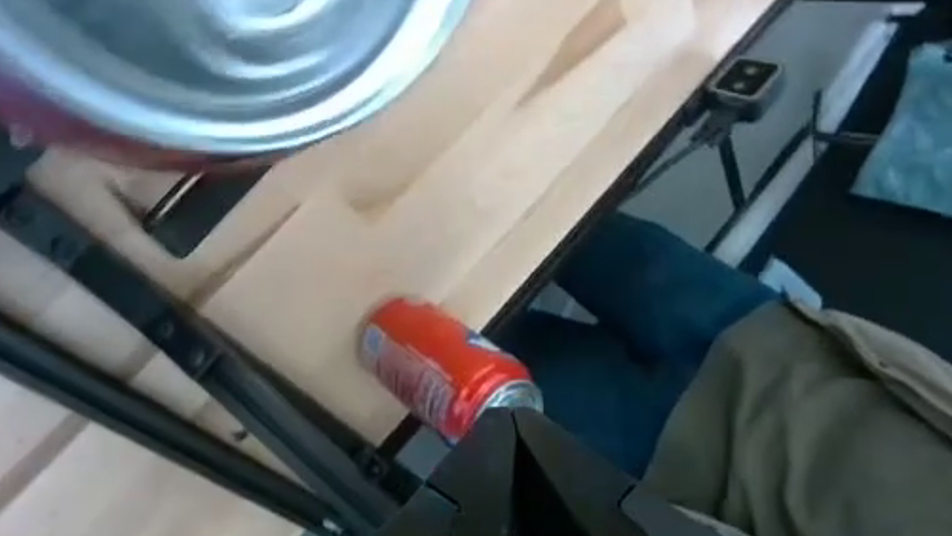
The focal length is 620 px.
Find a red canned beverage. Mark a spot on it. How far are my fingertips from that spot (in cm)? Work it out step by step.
Where the fingertips would meet: pixel (515, 438), depth ≈ 11.0 cm
Red canned beverage: pixel (443, 369), depth ≈ 36.2 cm
Ahead = object depth - fingertip depth = 36.2 - 11.0 = 25.2 cm
Right of the fingertips ≈ -1.9 cm
Down from the fingertips ≈ 0.4 cm
Straight-line distance = √(ahead² + right² + down²) = √(25.2² + (-1.9)² + 0.4²) = 25.3 cm
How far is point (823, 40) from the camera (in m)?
2.257
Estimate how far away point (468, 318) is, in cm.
47.9
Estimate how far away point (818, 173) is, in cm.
247.4
